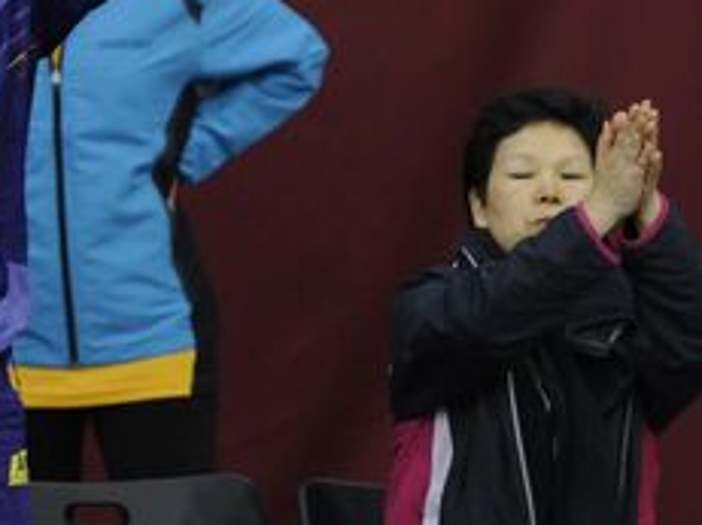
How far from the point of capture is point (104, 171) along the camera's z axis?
10727mm

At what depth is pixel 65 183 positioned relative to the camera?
10.7m

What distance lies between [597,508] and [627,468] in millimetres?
143

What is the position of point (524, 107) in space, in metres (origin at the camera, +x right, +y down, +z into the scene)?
(0.26, -0.24, 9.71)

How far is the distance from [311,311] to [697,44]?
3.03 ft

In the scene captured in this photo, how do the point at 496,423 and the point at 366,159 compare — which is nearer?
the point at 496,423

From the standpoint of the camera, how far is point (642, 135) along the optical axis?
8.77 m

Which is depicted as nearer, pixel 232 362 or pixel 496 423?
pixel 496 423

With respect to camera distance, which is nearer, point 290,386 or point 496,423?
point 496,423

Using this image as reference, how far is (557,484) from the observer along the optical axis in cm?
911

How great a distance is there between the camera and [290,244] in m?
12.6

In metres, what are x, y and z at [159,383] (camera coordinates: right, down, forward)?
(-0.32, 0.20, 10.68)

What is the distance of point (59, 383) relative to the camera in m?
10.6

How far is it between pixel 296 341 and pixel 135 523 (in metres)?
3.55

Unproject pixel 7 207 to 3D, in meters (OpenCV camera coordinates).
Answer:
(-0.48, -0.08, 8.84)

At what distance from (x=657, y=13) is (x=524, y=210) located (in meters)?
3.01

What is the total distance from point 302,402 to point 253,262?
295mm

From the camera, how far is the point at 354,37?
12.5 meters

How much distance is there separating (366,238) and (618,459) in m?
3.41

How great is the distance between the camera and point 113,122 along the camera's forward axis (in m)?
10.8
